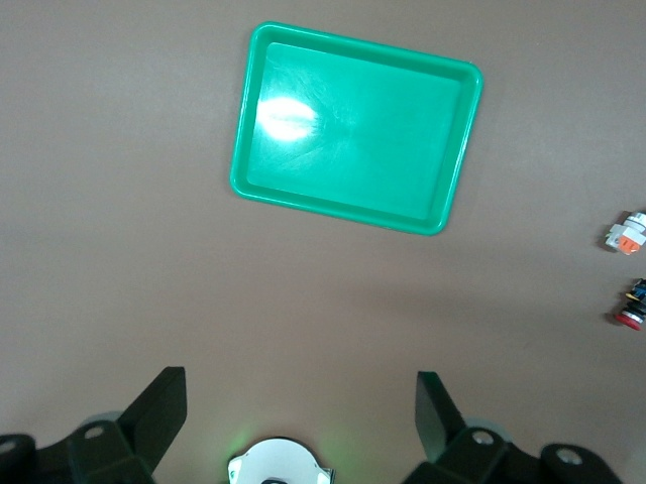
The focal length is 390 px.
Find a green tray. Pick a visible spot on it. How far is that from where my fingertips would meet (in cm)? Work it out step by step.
Where the fingertips would meet: at (301, 394), depth: about 16.4 cm
Green tray: at (355, 131), depth: about 59.7 cm
Ahead = object depth - fingertip depth = 59.7 - 16.4 = 43.3 cm
Right of the fingertips: about 5.5 cm
Down from the fingertips: about -23.8 cm
Straight-line distance = sqrt(ahead^2 + right^2 + down^2) = sqrt(43.3^2 + 5.5^2 + (-23.8)^2) = 49.7 cm
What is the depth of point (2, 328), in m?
0.68
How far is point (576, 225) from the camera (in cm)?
61.6
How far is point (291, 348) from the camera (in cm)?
67.4
